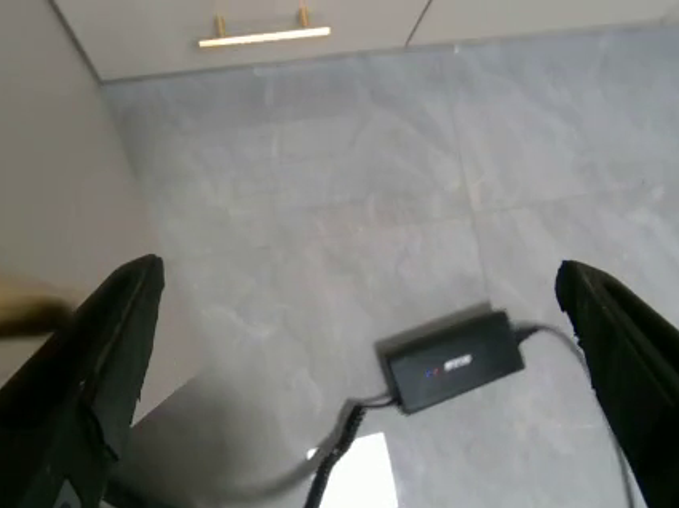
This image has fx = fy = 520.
Q: If only the right half of the picture were kept, would the small black box at (464, 357) be cropped out?
A: No.
Q: Suppose a half-photo thumbnail must include the small black box at (464, 357). Which half, left or right, should it show?
A: Right.
